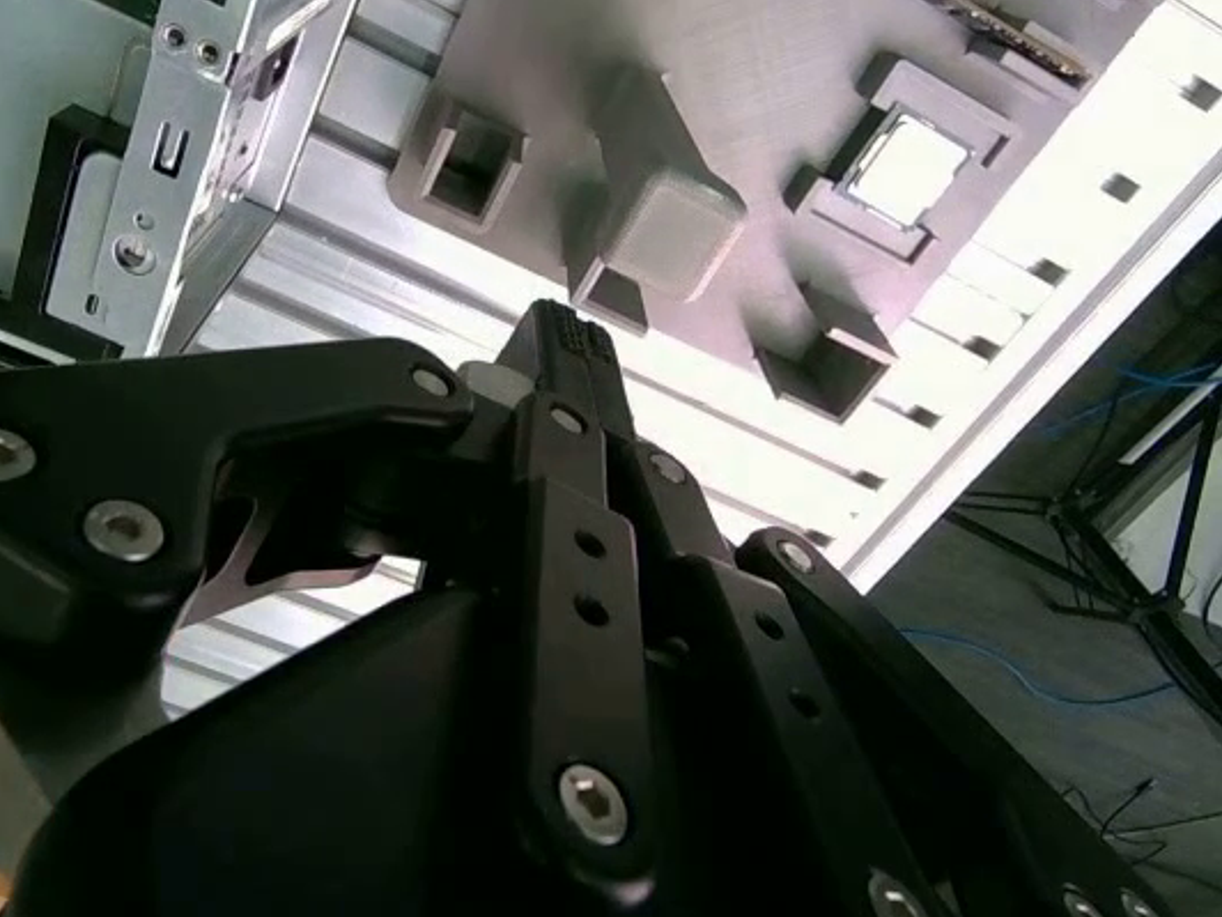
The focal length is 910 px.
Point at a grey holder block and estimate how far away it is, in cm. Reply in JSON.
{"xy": [851, 352], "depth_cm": 37.1}
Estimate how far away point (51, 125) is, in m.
0.19
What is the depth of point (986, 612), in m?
1.59
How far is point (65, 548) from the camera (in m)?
0.07
